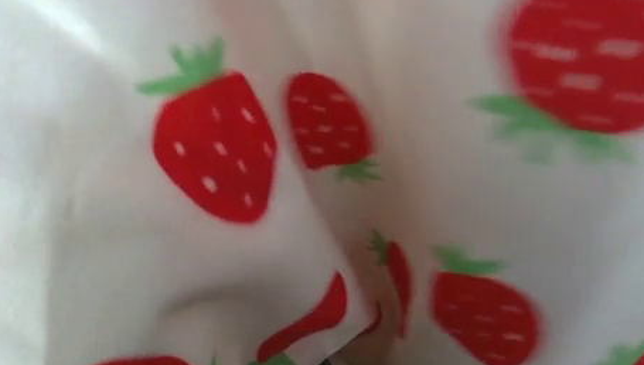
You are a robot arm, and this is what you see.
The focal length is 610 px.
distance from camera to the spot at pixel (x=70, y=265)	9 cm.
distance from camera to the spot at pixel (x=207, y=181)	9 cm.
distance from camera to the spot at pixel (x=126, y=344)	9 cm.
distance from camera to the spot at pixel (x=150, y=310)	9 cm.
distance from camera to the spot at pixel (x=65, y=351)	9 cm.
distance from camera to the spot at pixel (x=232, y=177)	9 cm.
